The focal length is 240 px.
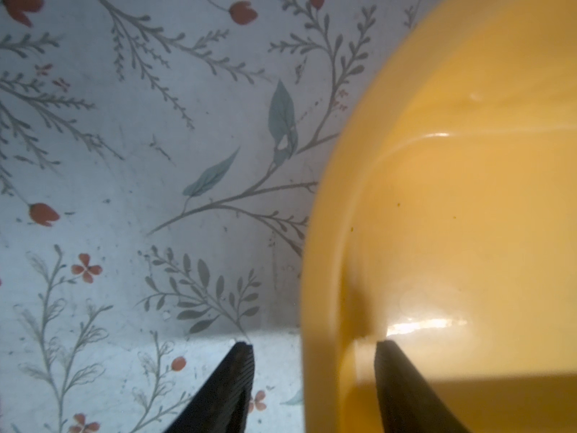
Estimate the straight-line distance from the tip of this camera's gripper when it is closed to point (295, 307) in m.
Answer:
0.02

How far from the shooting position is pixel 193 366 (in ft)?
0.38

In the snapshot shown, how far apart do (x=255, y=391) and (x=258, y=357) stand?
0.054ft

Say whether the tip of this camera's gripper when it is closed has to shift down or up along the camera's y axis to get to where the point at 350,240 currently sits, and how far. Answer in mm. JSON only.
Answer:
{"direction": "up", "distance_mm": 41}

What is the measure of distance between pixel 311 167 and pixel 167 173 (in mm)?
58

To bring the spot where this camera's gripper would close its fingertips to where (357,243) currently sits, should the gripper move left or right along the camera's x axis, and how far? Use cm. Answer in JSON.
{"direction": "right", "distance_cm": 1.9}

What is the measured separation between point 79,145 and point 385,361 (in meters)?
0.14

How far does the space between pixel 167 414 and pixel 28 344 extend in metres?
0.07

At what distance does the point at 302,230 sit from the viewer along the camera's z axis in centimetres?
10.1

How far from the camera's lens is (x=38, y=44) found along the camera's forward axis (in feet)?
0.33

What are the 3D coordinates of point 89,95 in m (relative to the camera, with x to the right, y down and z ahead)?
(-0.076, -0.044, 0.101)

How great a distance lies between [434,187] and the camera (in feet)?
0.30

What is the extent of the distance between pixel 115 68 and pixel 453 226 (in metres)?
0.14

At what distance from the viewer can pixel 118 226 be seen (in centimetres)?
10.8

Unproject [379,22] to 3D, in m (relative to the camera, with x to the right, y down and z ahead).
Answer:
(0.034, -0.067, 0.087)

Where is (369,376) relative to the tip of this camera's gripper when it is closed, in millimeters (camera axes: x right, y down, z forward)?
(28, 17, 11)

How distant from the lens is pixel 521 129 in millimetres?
81

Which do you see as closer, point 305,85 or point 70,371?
point 305,85

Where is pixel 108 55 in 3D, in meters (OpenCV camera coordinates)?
(-0.067, -0.057, 0.098)

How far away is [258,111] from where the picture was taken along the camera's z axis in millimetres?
96

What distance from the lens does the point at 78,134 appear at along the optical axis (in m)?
0.10

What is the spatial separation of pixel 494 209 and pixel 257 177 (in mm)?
95

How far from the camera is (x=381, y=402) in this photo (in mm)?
84

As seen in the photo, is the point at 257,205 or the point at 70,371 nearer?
the point at 257,205

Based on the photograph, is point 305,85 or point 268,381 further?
point 268,381
